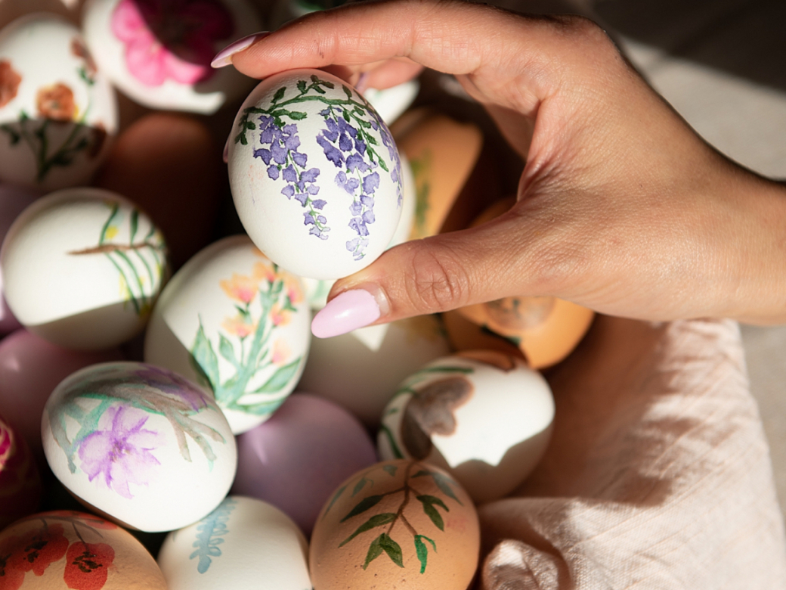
Operator: Is the distance from the camera to the surface at 483,324 greater than the distance to the surface at 446,251?
(a) Yes (b) No
Robot: a
Operator: Work out how far the surface at 223,555 is from the camera's viewpoint.
(a) 1.381 meters (b) 0.735 meters (c) 0.391 meters
Robot: c
Operator: Measure the straight-line distance from the egg with green grass painting at 233,329 to the painted egg at 315,175.
(a) 0.063 meters (b) 0.038 meters (c) 0.105 meters
Robot: a
Operator: How far away from the viewer does the painted egg at 315,175 sit?
(a) 0.058 meters (b) 0.108 meters (c) 0.200 meters (d) 0.373 meters
Robot: d
Operator: Estimate the camera's range to the egg with green grass painting at 233,329.
(a) 0.196 meters (b) 0.412 meters
Robot: b
Operator: Give the depth of the surface at 156,427 relative to the camera.
(a) 0.100 meters (b) 0.195 meters (c) 0.381 meters
Robot: c
Operator: Distance from the surface at 483,324 to the surface at 223,555?
(a) 1.172 meters (b) 0.115 meters (c) 0.540 meters (d) 0.249 meters
Robot: b
